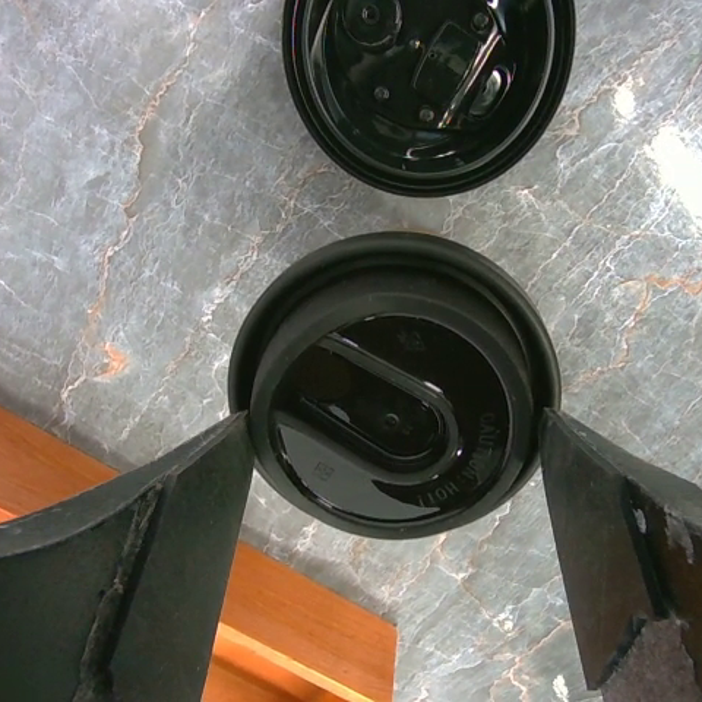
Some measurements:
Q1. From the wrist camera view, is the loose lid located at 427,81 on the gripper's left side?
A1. No

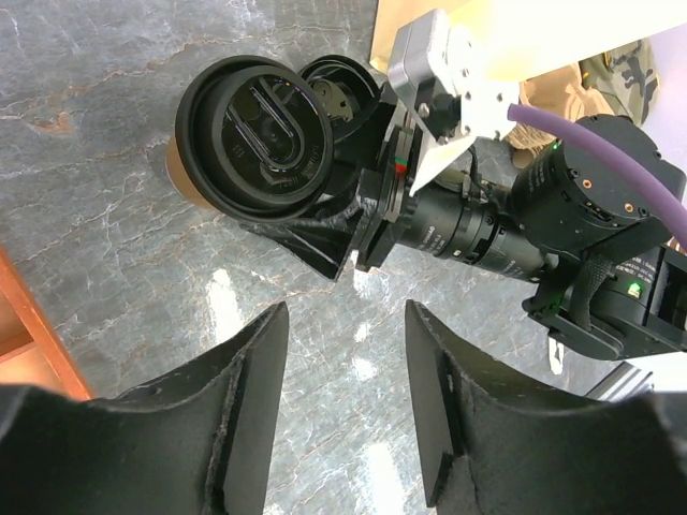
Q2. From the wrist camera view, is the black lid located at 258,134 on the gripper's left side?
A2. Yes

